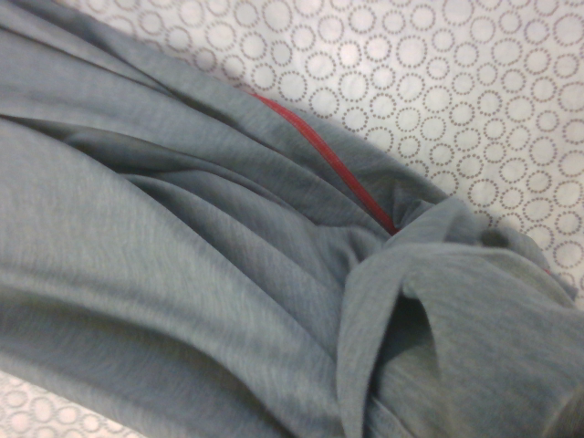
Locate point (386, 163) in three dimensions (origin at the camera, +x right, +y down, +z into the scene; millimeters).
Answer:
(51, -27, 300)

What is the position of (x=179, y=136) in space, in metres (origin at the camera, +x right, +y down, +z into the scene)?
(-0.059, -0.040, 0.286)

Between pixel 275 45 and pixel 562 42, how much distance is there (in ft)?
0.48

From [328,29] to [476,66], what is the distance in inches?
3.13

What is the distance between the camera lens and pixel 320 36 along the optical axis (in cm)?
29.0

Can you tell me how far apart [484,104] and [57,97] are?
0.730 feet

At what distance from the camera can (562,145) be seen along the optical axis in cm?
30.3

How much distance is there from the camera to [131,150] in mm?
285

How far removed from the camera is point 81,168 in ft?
0.91

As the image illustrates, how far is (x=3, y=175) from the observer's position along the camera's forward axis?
0.28 meters

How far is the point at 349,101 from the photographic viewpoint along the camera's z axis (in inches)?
11.90

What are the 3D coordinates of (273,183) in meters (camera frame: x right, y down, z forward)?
(-0.011, -0.016, 0.296)

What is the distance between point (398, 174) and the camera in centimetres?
30.1

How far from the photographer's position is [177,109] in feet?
0.94

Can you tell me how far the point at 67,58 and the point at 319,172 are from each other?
0.14 meters

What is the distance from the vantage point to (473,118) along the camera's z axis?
0.30 meters

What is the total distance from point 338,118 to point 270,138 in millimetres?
41

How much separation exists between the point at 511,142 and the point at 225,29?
0.543ft
